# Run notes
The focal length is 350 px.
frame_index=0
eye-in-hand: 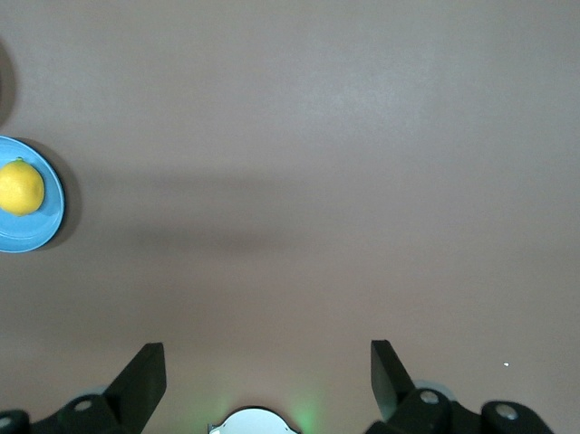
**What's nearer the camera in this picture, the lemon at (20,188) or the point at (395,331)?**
The lemon at (20,188)

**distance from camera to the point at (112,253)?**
About 62.4 cm

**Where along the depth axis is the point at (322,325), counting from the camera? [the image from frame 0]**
About 65.4 cm

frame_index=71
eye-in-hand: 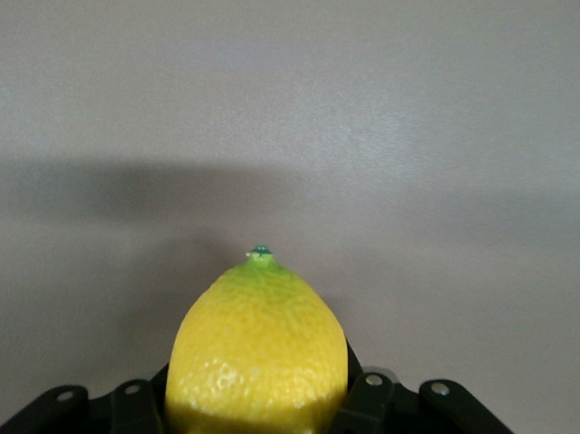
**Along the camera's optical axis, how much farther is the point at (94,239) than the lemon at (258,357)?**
About 8.8 cm

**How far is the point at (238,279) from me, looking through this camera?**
About 11.8 cm

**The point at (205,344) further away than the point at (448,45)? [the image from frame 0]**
Yep

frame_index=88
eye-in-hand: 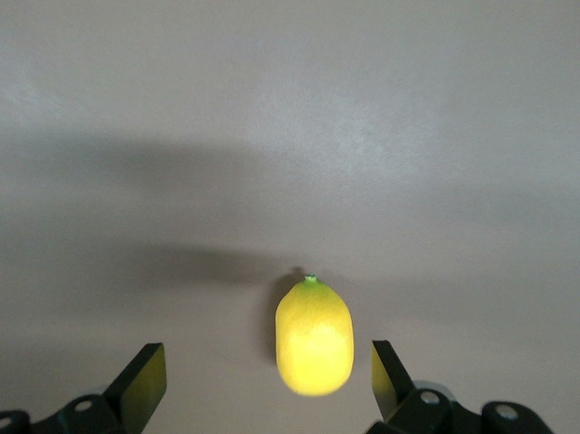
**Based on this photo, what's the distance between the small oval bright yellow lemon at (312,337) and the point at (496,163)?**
About 20.3 cm

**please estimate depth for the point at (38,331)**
About 28.2 cm

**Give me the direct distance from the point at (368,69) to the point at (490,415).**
About 23.5 cm

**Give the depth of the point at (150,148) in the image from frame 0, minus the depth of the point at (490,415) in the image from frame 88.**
48.1 cm

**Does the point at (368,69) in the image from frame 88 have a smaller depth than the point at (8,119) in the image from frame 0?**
Yep

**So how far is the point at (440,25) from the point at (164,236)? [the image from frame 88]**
About 26.4 cm

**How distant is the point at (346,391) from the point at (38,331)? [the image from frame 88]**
About 26.5 cm

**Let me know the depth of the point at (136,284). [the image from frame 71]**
About 19.0 cm

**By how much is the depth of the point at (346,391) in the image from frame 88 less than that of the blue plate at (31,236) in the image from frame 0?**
28.9 cm

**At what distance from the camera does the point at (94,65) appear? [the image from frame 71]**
About 17.0 cm

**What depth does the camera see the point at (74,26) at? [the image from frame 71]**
About 16.7 cm

